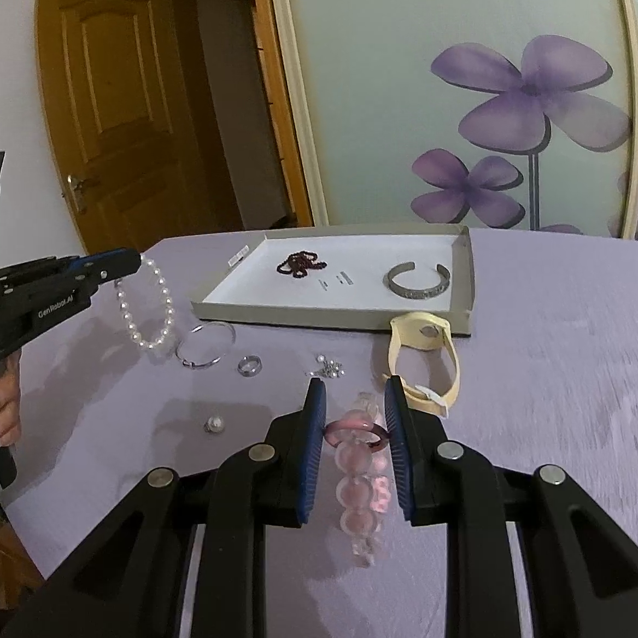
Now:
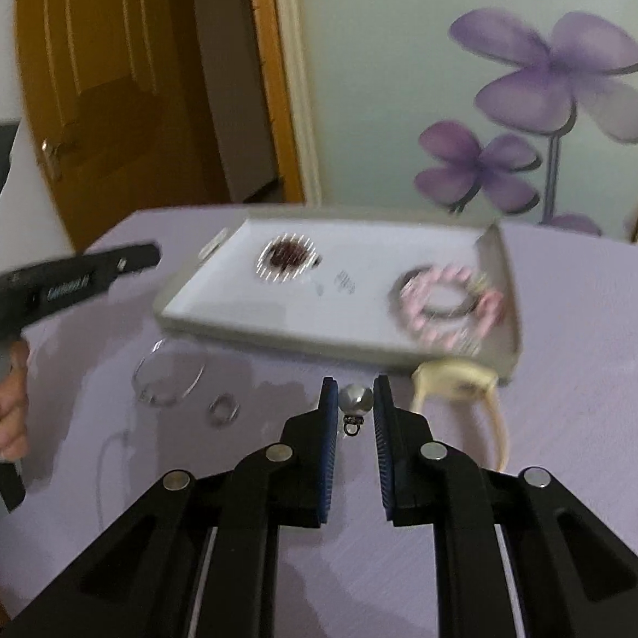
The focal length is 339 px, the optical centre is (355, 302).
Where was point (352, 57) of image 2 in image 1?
[350, 97]
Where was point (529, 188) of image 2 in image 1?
[514, 203]
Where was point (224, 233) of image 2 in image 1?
[247, 248]
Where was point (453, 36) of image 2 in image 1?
[435, 71]
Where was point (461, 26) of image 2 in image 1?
[442, 62]
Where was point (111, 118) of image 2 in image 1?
[130, 155]
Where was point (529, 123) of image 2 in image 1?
[508, 144]
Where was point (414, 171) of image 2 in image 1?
[409, 197]
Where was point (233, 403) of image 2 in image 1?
[258, 360]
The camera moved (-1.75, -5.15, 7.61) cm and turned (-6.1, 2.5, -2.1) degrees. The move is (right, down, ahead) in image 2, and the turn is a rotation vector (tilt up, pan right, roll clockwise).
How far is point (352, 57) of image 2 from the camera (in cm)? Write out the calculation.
Same point in image 1: (350, 97)
Lens distortion: too large to triangulate
Depth by eye: about 56.0 cm
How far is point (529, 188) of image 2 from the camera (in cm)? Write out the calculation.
Same point in image 1: (514, 203)
Lens distortion: too large to triangulate
Depth by eye: about 63.3 cm
